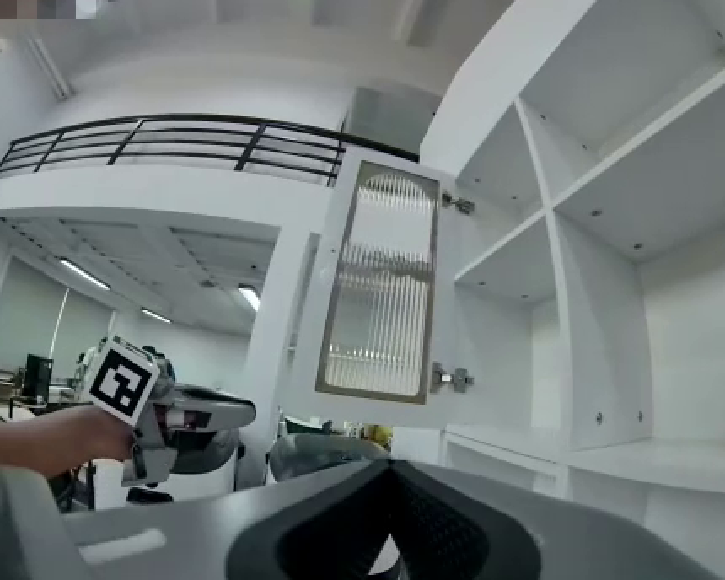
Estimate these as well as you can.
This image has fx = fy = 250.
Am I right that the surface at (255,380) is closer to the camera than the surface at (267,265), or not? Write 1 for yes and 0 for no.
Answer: 1
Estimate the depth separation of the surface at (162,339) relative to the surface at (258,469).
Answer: Something like 3.63 meters.
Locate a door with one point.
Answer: (378,285)
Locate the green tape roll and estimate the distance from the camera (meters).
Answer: I can't see the green tape roll here.
